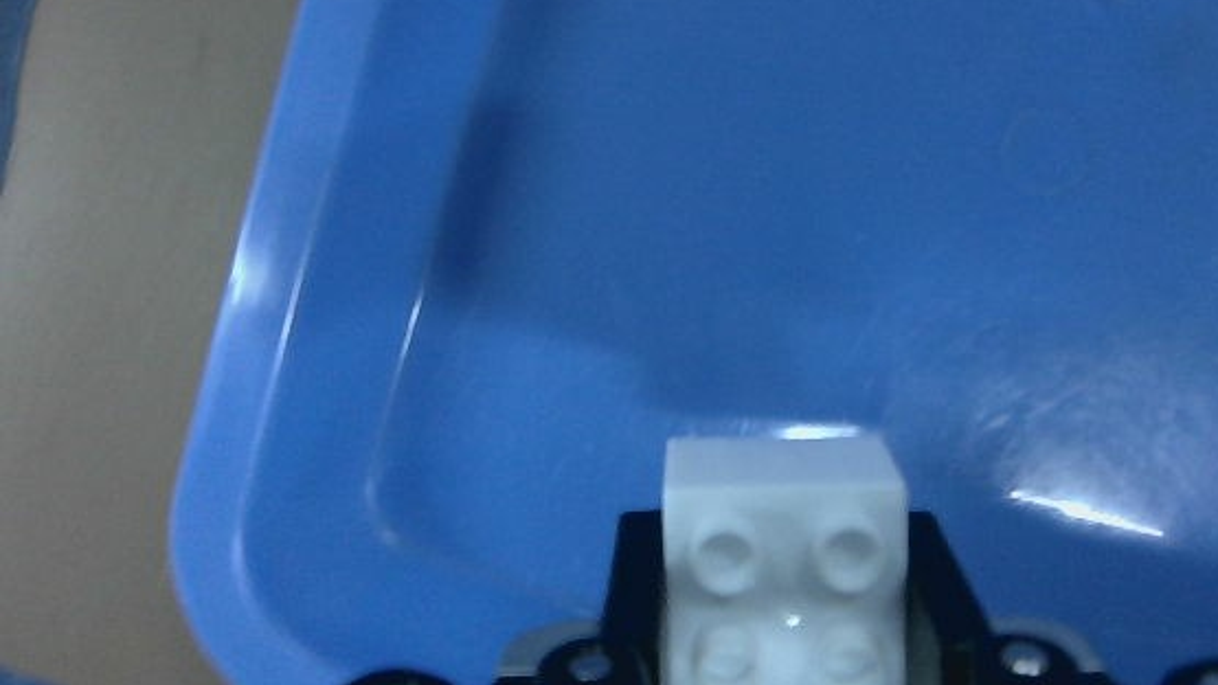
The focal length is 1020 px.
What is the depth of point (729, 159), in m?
0.194
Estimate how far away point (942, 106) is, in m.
0.190
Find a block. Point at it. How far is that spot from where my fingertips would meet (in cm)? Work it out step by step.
Where the fingertips would meet: pixel (786, 563), depth ≈ 16.0 cm
Block: pixel (782, 530), depth ≈ 13.9 cm
Forward = object depth - fingertip depth = 13.9 - 16.0 = -2.1 cm
Right of the fingertips ≈ -0.2 cm
Down from the fingertips ≈ -1.3 cm
Total distance = √(forward² + right² + down²) = √((-2.1)² + (-0.2)² + (-1.3)²) = 2.5 cm
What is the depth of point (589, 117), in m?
0.196
